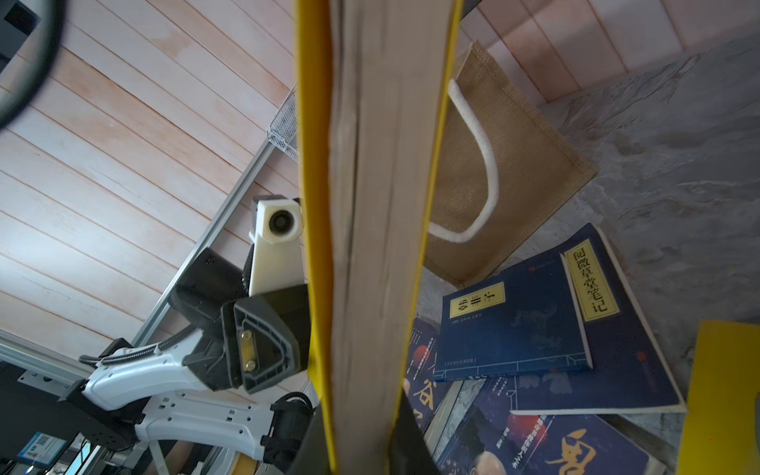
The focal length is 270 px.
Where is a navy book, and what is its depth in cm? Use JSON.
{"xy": [510, 322], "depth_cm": 32.9}
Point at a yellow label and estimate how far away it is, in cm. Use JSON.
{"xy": [597, 302], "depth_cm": 27.3}
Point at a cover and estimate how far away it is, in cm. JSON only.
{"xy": [629, 383], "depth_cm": 21.9}
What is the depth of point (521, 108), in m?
0.358
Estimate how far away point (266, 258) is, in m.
0.214
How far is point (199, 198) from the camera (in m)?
0.674
